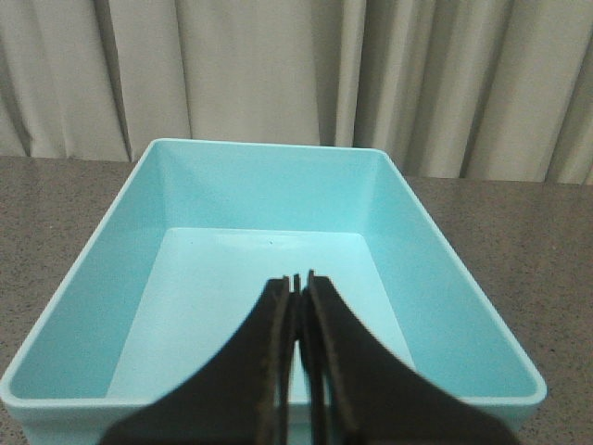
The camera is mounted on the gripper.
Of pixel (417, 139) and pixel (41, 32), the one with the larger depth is pixel (417, 139).
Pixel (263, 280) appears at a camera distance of 43 cm.
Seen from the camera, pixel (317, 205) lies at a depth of 50 cm.
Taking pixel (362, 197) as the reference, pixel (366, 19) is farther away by 11 cm.
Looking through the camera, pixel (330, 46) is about 61 cm away.
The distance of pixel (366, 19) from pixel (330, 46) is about 6 cm.
